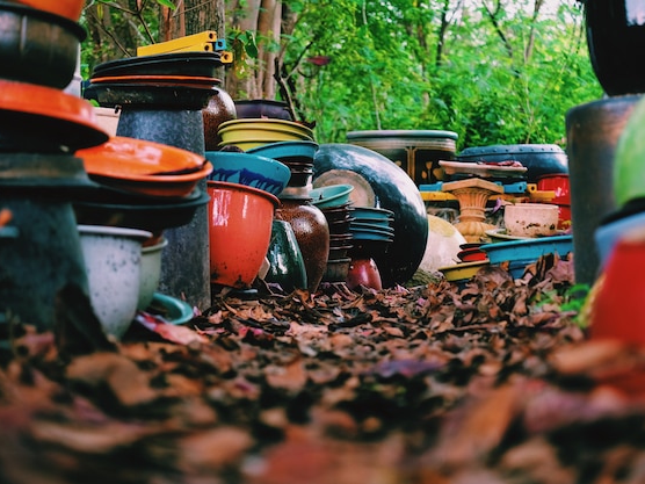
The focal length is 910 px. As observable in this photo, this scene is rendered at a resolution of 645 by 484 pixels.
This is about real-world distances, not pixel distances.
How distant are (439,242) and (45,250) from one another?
18.7 feet

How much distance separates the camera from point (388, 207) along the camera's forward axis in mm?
6803

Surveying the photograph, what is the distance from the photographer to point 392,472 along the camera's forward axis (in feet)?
3.31

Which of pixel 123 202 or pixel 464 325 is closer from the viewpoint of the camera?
pixel 123 202

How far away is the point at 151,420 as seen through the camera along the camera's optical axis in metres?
1.29

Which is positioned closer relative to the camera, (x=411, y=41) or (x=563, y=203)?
(x=563, y=203)

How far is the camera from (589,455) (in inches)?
43.4

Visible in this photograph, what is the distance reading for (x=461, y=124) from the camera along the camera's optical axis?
12.0 meters

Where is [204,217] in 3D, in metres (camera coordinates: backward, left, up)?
(-3.79, 0.49, 0.10)

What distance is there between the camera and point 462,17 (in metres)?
15.5

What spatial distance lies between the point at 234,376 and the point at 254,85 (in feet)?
24.2

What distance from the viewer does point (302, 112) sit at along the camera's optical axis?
10.7 meters

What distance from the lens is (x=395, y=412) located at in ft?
4.98

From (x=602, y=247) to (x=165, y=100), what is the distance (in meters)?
2.34

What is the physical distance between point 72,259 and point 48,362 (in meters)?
0.48

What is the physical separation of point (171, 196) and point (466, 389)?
1.25 m

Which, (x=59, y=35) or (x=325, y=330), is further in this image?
(x=325, y=330)

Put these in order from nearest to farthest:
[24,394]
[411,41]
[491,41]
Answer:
1. [24,394]
2. [411,41]
3. [491,41]

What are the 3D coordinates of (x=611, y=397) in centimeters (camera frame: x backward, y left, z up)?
(-120, -38, -20)

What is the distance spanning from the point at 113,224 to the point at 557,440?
1688 mm

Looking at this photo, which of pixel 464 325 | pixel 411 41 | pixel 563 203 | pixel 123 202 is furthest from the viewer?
pixel 411 41

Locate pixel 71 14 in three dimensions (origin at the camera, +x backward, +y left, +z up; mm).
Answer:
(-2325, 642, 581)

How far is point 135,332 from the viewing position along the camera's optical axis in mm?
2568
